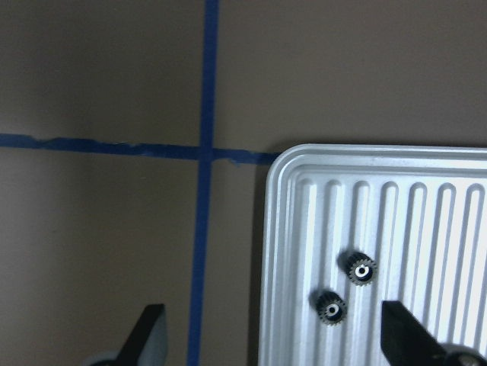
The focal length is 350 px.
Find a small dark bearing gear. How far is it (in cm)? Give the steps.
Location: (330, 306)
Opposite edges: (320, 297), (340, 320)
Size in the image = √((340 − 320)² + (320 − 297)²) = 30 px
Actual size ≈ 2.2 cm
Distance from the camera = focal length × actual size / size in the image = 350 × 2.2 / 30 = 25.7 cm
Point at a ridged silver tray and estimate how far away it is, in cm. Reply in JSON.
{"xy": [406, 206], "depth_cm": 26.0}
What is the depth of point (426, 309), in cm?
27.0
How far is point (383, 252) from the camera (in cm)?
26.6
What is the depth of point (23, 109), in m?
0.27
